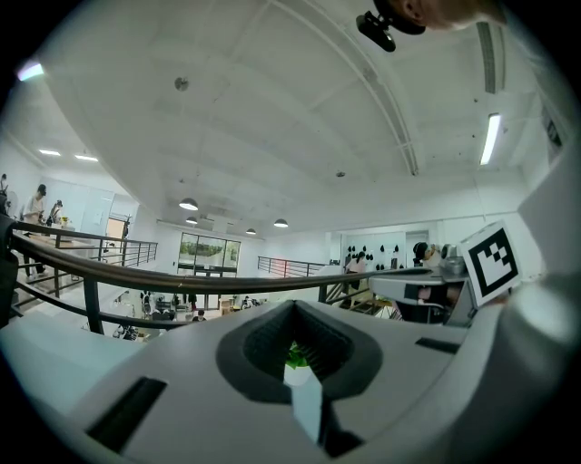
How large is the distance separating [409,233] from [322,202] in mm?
3478

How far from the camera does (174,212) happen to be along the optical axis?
5181mm

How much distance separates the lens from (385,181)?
10.774 feet

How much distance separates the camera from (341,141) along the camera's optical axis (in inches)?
98.59

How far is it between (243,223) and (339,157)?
219.59 inches

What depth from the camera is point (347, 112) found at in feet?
5.947

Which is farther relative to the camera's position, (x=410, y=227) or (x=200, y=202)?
(x=200, y=202)

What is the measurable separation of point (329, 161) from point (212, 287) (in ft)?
12.005

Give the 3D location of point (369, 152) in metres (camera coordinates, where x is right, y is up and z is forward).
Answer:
(1.812, 1.841, 2.627)

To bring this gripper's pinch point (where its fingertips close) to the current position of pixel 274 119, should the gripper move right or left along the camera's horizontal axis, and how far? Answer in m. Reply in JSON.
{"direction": "left", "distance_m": 0.300}

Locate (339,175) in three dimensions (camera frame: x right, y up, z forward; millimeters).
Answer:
(1007, 1159, 2552)

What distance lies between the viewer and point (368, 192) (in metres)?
3.660

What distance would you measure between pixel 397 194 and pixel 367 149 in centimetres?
147.2

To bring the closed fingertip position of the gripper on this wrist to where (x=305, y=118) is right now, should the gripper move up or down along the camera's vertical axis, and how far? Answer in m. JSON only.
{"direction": "up", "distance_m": 2.154}

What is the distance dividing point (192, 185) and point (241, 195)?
190.2 cm

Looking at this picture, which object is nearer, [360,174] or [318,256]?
[360,174]

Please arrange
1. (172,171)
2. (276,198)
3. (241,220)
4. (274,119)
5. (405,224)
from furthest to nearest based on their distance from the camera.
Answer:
(241,220) → (276,198) → (172,171) → (405,224) → (274,119)

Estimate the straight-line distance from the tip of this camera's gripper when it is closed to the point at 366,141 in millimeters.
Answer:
3383

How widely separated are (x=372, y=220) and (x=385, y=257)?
2.033 m

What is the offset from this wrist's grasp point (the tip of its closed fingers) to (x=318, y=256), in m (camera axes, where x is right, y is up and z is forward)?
(1.049, -0.862, 4.916)

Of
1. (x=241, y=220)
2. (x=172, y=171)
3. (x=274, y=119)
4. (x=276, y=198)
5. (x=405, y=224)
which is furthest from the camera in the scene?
(x=241, y=220)

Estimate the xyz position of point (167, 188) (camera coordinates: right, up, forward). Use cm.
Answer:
(-488.1, 174.9, 425.0)

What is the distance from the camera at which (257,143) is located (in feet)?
9.257

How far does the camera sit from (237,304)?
7202 mm

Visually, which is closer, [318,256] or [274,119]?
[274,119]

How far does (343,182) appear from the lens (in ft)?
13.214

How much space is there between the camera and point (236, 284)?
2.010 ft
